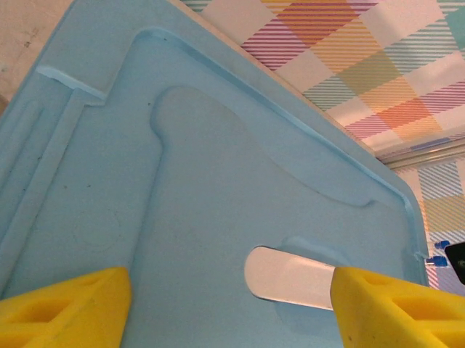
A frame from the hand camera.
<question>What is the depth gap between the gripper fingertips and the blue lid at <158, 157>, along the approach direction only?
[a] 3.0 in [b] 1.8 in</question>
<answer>b</answer>
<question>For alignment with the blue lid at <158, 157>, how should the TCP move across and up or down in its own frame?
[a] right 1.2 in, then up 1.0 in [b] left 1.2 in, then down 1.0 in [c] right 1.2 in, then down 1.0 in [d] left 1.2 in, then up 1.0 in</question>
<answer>d</answer>
